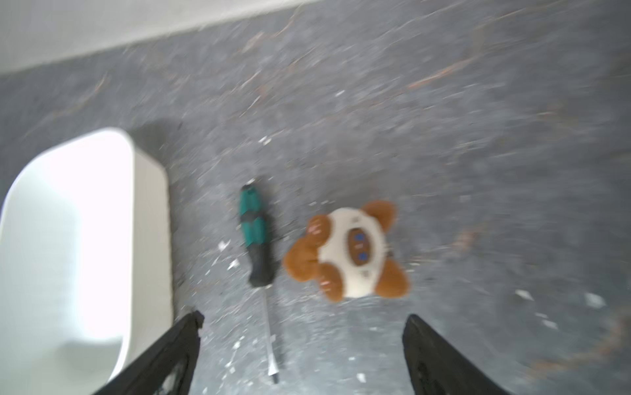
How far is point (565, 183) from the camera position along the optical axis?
20.8 centimetres

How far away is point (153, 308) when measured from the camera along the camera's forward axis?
20.9 cm

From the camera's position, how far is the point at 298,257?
219 mm

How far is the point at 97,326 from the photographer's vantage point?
0.811 feet

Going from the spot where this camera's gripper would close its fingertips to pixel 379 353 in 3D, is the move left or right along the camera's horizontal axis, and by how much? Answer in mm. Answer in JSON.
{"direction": "right", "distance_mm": 63}

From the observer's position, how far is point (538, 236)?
0.200 m

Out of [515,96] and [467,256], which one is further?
[515,96]

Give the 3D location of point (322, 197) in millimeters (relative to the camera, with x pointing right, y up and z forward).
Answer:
(16, 0, 247)

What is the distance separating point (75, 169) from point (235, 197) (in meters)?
0.199

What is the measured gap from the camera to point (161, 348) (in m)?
0.068

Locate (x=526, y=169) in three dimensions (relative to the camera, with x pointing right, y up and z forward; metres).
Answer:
(0.215, 0.026, 0.217)

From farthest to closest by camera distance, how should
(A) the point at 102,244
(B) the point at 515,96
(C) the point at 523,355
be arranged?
(A) the point at 102,244, (B) the point at 515,96, (C) the point at 523,355

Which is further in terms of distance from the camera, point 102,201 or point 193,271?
point 102,201

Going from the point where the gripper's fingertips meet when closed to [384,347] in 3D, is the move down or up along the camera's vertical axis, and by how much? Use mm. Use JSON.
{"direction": "down", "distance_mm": 75}

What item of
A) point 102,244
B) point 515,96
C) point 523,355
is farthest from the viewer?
point 102,244

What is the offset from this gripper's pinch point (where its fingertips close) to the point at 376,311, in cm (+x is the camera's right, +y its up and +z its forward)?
(6.3, -4.8, 11.2)

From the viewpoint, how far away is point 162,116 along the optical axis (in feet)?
1.057

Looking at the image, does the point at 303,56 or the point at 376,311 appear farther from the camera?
the point at 303,56

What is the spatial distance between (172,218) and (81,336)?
0.496ft

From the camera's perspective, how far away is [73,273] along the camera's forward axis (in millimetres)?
266

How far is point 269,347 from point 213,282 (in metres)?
0.087

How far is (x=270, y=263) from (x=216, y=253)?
0.067 meters

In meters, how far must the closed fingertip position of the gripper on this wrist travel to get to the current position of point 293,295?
0.136

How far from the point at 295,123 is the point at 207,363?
10.35 inches

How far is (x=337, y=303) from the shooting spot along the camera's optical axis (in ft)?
0.703

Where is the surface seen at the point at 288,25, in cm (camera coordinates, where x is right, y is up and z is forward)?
(-3.0, 24.0, 33.1)
